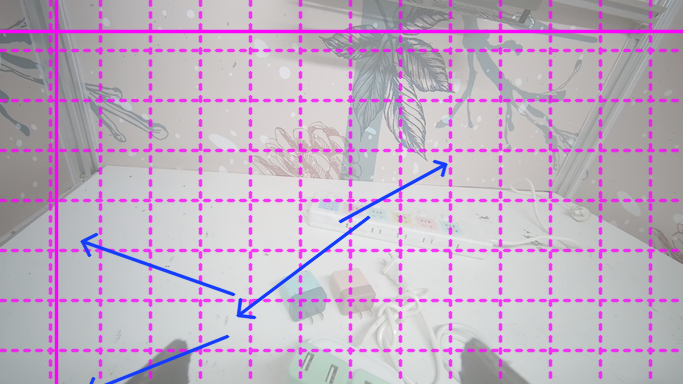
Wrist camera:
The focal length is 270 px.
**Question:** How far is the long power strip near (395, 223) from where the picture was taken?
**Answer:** approx. 45.3 cm

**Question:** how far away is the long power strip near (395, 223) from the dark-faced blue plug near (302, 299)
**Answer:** approx. 21.9 cm

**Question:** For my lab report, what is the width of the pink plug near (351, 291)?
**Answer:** approx. 4.6 cm

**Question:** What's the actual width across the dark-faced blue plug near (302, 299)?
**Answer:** approx. 4.5 cm

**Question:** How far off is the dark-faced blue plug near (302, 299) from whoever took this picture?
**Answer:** approx. 29.8 cm

